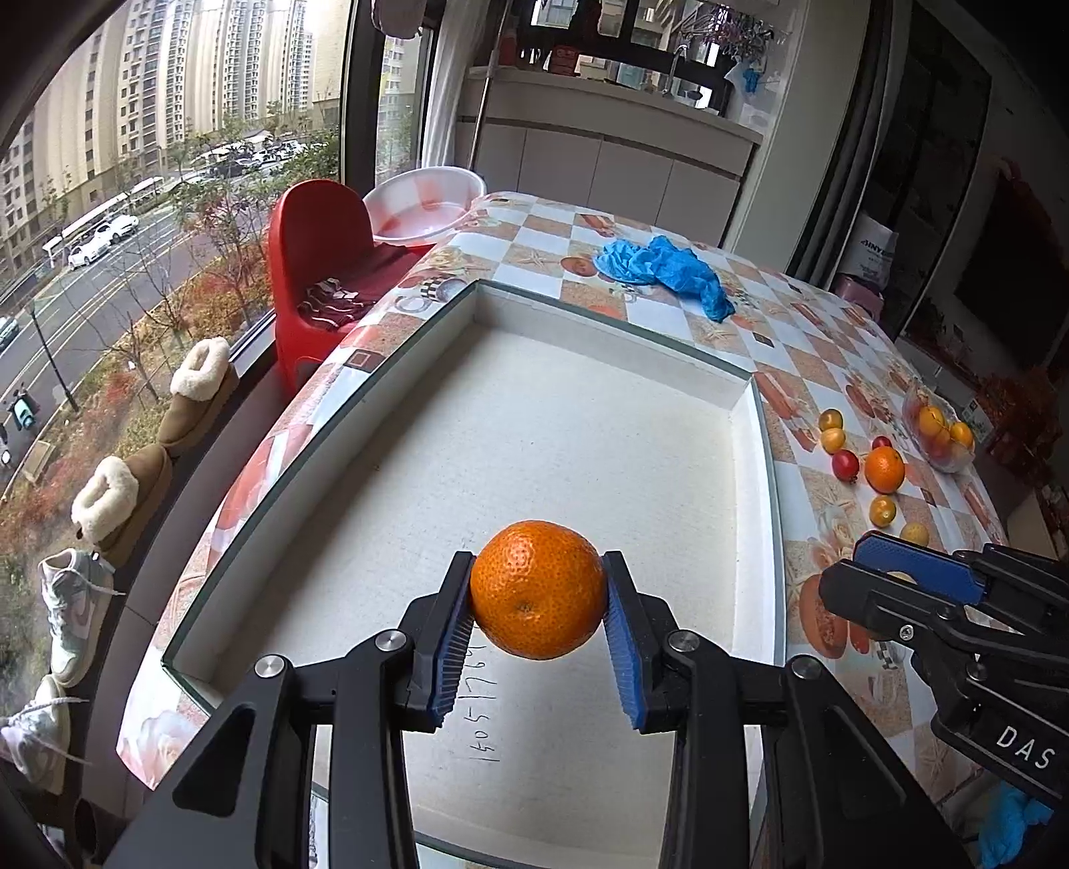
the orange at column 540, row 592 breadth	0.036 m
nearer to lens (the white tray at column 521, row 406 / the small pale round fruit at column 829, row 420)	the white tray
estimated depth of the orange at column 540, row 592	0.095 m
